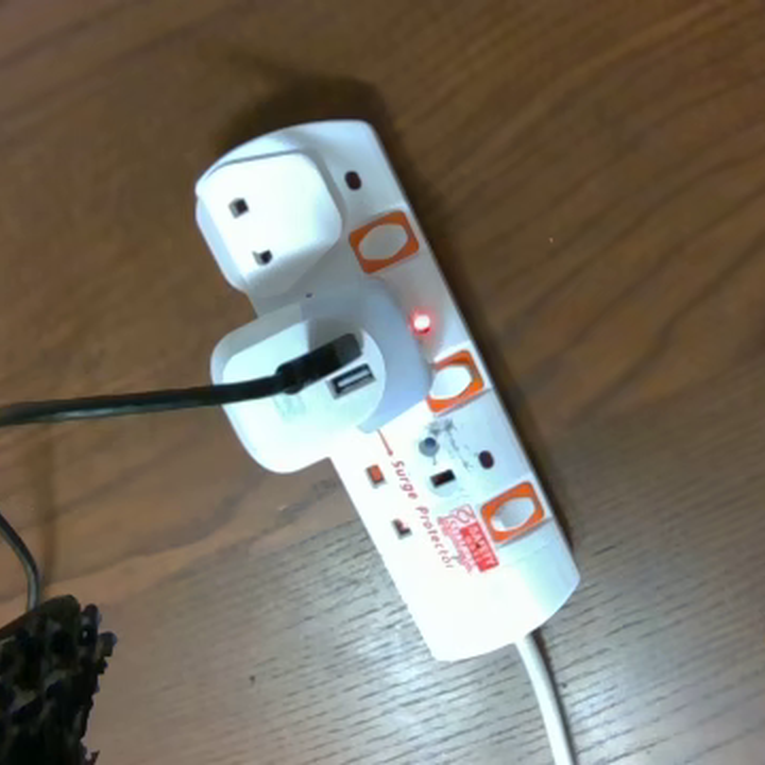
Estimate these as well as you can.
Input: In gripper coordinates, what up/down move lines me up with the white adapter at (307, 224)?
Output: 2.1 cm up.
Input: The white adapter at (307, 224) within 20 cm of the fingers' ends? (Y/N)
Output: Y.
